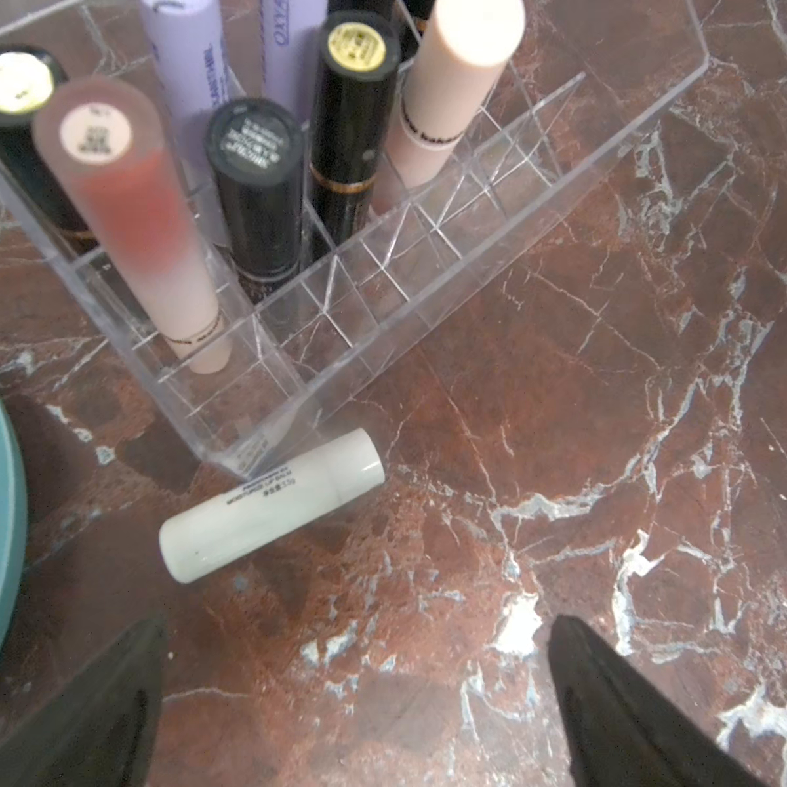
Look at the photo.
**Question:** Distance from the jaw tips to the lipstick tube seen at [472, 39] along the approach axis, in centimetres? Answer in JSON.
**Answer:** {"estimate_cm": 4.4}

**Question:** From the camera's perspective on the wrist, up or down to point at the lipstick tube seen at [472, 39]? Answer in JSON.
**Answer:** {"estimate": "up"}

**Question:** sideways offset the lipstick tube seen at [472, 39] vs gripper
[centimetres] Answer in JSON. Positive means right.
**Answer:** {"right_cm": 2.3}

